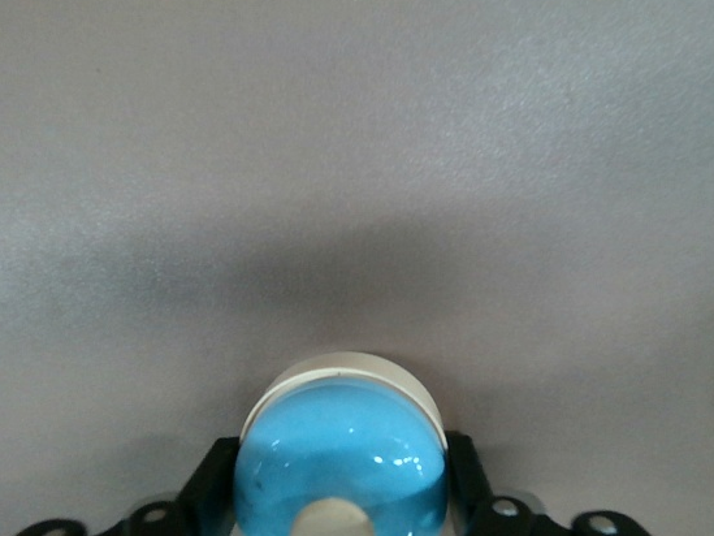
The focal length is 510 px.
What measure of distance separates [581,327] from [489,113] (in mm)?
67

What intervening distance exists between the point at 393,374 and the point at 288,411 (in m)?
0.032

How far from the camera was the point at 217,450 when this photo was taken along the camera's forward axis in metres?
0.146

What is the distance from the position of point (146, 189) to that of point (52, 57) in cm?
4.6

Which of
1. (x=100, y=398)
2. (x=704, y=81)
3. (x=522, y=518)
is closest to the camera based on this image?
(x=522, y=518)

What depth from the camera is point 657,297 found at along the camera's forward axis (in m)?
0.140

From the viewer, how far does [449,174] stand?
14.2 centimetres

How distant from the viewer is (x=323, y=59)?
0.462ft

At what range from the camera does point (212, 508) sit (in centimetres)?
13.0

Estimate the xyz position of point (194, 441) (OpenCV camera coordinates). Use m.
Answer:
(-0.052, 0.056, 0.162)

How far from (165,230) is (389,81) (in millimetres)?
79

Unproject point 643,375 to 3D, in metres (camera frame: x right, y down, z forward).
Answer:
(0.084, 0.032, 0.144)

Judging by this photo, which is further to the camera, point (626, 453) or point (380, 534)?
point (626, 453)

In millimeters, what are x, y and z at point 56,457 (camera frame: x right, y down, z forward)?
(-99, 63, 168)

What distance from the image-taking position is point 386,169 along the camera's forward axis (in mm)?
143

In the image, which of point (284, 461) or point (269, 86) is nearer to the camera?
point (284, 461)

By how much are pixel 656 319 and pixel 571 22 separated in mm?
86

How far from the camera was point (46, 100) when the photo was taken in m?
0.151

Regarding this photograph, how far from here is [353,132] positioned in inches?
5.62

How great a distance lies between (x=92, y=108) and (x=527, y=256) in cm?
13.4

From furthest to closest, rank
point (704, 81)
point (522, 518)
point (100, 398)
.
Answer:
point (100, 398) → point (704, 81) → point (522, 518)

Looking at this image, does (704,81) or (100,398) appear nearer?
(704,81)

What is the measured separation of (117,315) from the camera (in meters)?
0.158
